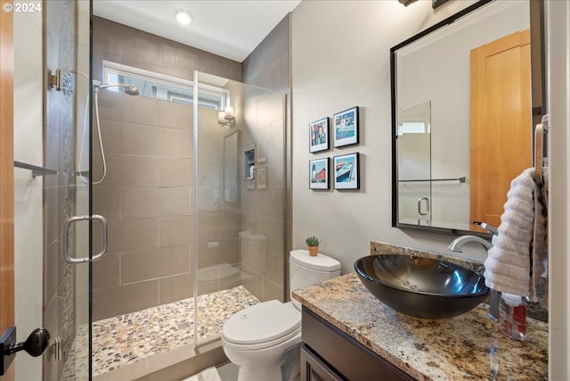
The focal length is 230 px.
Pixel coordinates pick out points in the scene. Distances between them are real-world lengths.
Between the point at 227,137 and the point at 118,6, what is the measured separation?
4.64 feet

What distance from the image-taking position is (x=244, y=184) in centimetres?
223

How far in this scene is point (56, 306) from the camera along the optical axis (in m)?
1.04

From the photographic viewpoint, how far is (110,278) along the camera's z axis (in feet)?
7.10

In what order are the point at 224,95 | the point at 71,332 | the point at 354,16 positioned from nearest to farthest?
the point at 71,332 < the point at 354,16 < the point at 224,95

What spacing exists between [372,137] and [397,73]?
35cm

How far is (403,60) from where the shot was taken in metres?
1.21

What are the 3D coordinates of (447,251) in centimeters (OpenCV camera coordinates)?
(75, 28, 105)

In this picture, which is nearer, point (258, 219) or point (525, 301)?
point (525, 301)

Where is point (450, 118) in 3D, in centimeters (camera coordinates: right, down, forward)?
(76, -33, 105)

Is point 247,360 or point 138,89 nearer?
point 247,360

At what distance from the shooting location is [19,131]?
0.81 metres

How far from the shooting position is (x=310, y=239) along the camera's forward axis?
1.70m

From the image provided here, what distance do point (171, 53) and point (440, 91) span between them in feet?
8.26

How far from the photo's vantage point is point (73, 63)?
1245mm

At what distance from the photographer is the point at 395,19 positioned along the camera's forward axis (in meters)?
1.25

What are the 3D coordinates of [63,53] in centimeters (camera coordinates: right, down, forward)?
(-114, -70, 117)

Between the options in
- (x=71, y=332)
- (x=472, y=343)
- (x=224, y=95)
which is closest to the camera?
(x=472, y=343)

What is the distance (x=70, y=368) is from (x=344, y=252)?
5.20ft

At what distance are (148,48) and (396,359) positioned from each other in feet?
9.89

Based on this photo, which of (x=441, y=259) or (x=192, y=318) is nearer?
(x=441, y=259)

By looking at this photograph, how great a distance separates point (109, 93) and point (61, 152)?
4.24ft

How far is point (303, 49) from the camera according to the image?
6.37ft
